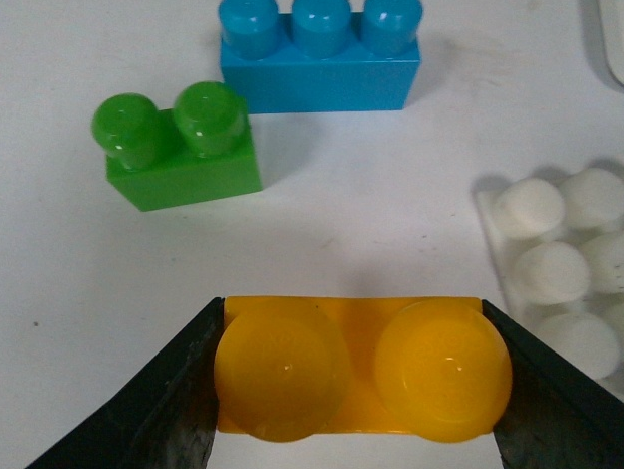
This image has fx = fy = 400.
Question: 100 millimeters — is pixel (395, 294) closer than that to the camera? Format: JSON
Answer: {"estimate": false}

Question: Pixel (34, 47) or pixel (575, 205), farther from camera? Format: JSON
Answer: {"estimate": "pixel (34, 47)"}

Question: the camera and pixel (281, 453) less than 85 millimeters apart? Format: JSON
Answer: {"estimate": false}

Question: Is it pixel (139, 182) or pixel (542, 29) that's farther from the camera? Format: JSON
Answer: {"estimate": "pixel (542, 29)"}

